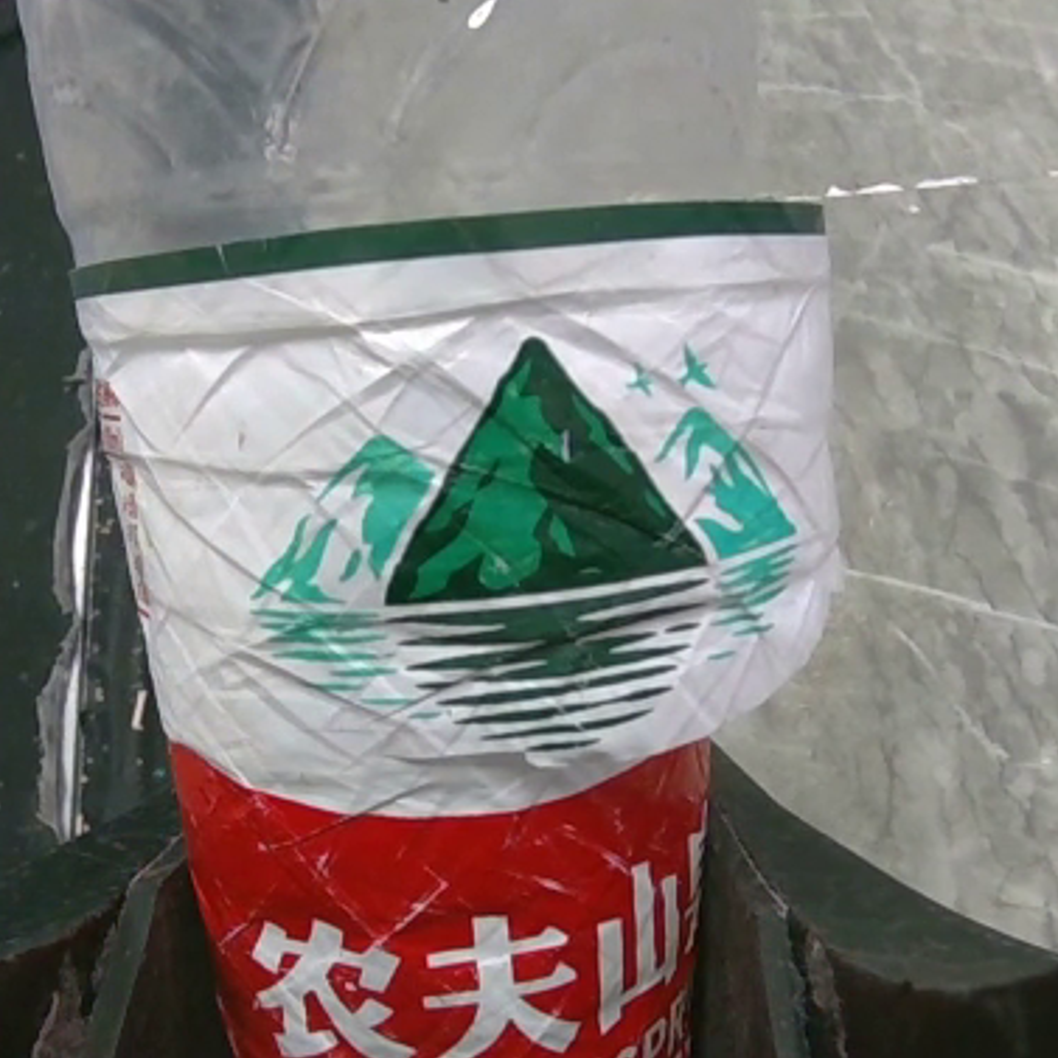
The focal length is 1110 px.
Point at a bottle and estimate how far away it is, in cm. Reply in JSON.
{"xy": [461, 355], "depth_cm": 6.7}
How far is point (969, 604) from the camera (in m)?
0.304
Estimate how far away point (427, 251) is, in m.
0.066
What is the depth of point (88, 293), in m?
0.078
